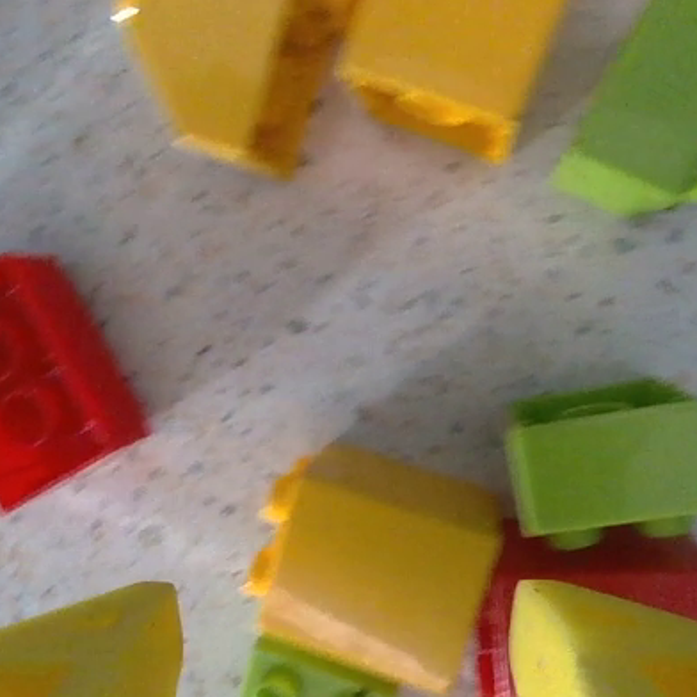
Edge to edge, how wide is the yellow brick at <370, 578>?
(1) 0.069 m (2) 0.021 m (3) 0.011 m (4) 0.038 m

(4)

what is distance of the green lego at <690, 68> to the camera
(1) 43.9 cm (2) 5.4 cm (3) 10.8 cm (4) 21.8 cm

(3)

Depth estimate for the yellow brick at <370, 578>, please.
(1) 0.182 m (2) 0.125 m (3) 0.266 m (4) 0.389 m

(2)

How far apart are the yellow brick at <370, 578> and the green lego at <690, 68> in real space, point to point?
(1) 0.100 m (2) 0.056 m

(1)

